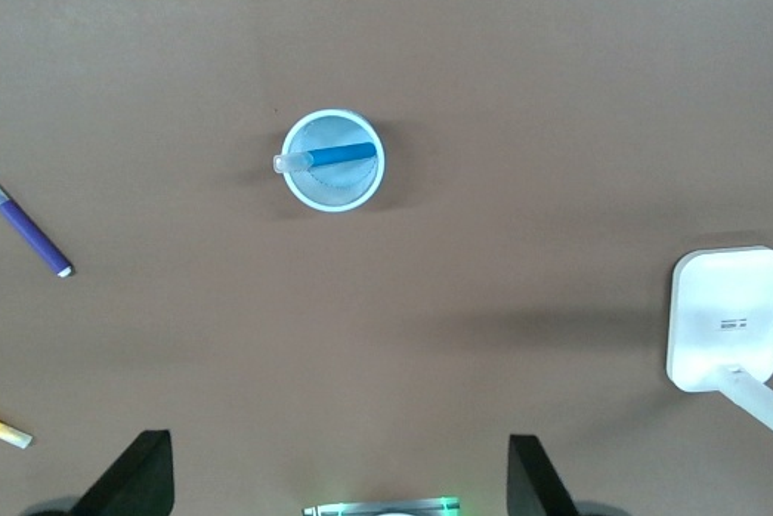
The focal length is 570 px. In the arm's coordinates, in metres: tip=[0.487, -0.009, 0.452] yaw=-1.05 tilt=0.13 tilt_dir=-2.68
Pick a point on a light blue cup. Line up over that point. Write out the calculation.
Light blue cup: pixel (331, 187)
Spot straight below the gripper: (371, 191)
Error right in the image ≈ -0.039 m
Error up in the image ≈ 0.010 m
Image right, in the arm's axes = (cos(yaw), sin(yaw)) = (cos(-1.05), sin(-1.05)) = (0.498, -0.867)
Image up, in the arm's axes = (-sin(yaw), cos(yaw)) = (0.867, 0.498)
Move = error right * image right + error up * image up = -0.039 * (0.498, -0.867) + 0.010 * (0.867, 0.498) = (-0.011, 0.039) m
Goal = tip + move = (0.487, -0.009) + (-0.011, 0.039) = (0.476, 0.030) m
Length of the move = sqrt((-0.011)^2 + 0.039^2) = 0.041 m
Lined up already (within 0.02 m)? 0.041 >= 0.02, so no
